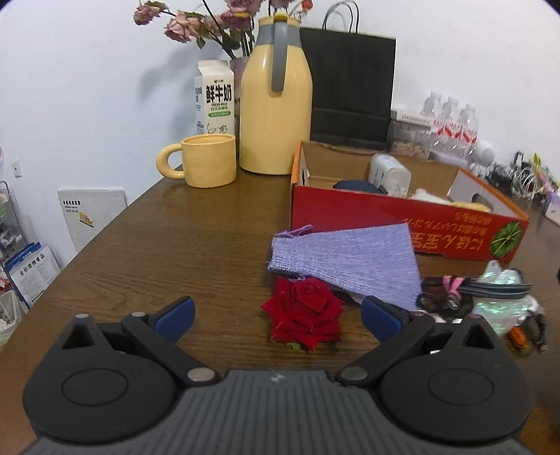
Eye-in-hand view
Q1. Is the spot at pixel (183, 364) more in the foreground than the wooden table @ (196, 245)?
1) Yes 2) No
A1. 1) Yes

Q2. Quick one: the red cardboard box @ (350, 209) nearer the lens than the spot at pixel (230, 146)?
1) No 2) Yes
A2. 2) Yes

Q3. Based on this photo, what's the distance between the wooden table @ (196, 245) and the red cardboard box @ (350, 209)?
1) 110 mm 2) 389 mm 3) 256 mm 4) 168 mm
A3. 4) 168 mm

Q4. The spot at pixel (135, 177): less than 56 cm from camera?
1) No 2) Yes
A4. 1) No

